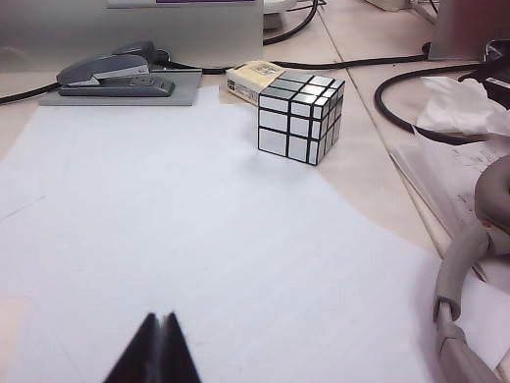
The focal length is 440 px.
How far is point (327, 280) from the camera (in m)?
0.280
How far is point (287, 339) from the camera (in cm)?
24.7
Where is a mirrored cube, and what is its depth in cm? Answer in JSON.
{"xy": [299, 113], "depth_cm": 36.7}
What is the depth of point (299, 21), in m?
0.725
